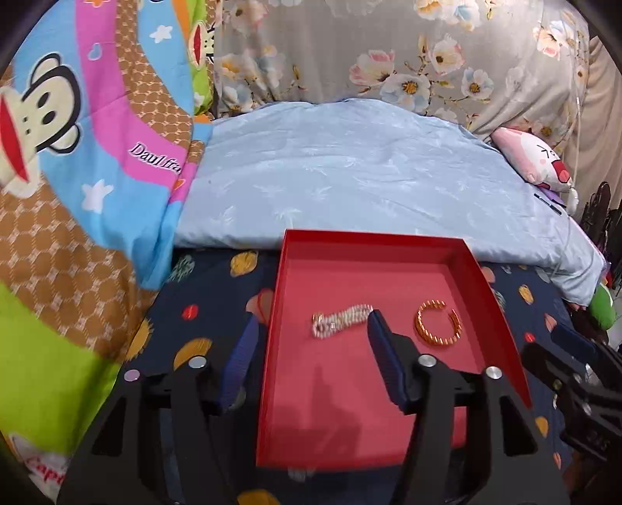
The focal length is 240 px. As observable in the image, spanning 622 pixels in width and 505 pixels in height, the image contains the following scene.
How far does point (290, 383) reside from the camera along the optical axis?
19.5cm

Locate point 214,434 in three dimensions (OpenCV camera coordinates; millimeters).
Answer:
(-84, 159, 151)

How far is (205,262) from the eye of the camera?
304 mm

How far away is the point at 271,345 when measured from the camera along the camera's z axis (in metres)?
0.183

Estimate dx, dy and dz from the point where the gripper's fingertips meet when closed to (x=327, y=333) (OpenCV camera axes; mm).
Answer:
(16, 47, 101)

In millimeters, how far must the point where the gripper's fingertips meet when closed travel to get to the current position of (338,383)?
111

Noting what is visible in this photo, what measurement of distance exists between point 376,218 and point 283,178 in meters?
0.170

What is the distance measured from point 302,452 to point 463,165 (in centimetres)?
76.2

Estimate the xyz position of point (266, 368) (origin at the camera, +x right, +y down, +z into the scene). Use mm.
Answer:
(-33, 86, 160)

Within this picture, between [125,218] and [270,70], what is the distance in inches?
33.35

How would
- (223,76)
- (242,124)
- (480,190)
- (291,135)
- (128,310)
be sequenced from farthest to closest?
1. (223,76)
2. (242,124)
3. (291,135)
4. (480,190)
5. (128,310)

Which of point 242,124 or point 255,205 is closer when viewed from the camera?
point 255,205

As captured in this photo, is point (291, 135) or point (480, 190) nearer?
point (480, 190)

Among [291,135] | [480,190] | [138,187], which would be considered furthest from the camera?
[291,135]

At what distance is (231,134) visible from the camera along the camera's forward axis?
0.582m

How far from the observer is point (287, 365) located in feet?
0.679

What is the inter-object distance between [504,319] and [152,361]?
0.377 metres

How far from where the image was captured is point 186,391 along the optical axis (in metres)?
0.057

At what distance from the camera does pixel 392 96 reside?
0.812 meters

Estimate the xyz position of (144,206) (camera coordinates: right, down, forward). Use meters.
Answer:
(-0.235, -0.065, 0.274)

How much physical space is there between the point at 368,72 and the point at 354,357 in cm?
98.9

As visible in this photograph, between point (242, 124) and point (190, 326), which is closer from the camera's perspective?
point (190, 326)

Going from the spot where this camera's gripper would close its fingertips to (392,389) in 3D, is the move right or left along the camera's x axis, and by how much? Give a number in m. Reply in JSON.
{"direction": "right", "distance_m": 0.029}

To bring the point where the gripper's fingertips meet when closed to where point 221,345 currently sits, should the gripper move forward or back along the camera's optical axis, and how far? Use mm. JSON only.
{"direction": "back", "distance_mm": 45}

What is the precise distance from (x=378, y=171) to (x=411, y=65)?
0.680 metres

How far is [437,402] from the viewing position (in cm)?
5.3

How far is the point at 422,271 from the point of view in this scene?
0.299 m
